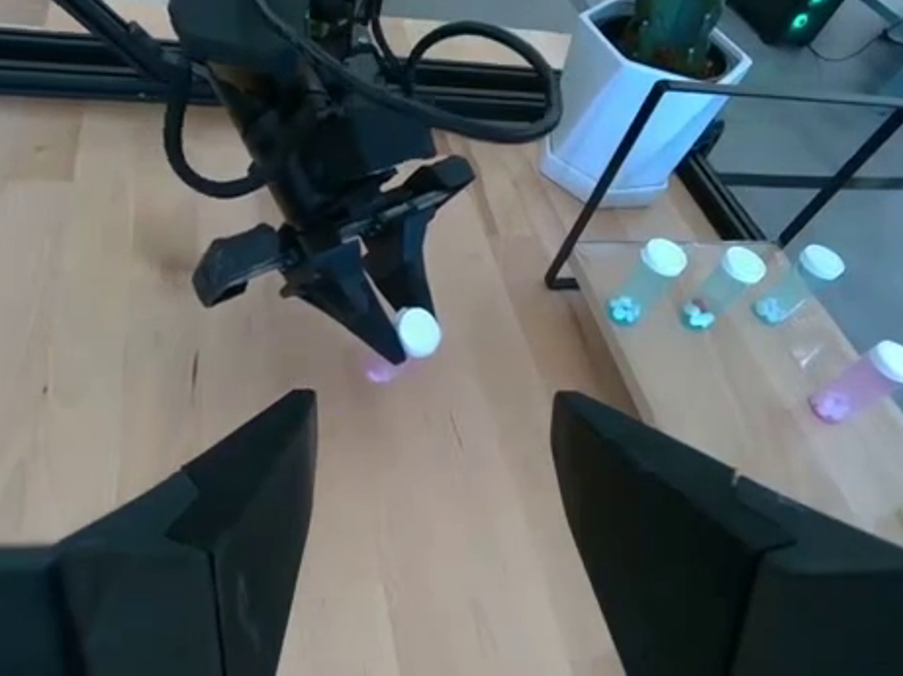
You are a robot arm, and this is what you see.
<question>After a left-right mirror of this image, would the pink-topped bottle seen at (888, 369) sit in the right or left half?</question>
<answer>left</answer>
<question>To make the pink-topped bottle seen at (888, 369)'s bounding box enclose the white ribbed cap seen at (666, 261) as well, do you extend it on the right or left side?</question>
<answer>left</answer>
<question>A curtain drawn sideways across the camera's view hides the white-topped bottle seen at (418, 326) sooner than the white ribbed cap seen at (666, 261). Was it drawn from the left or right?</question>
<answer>left</answer>
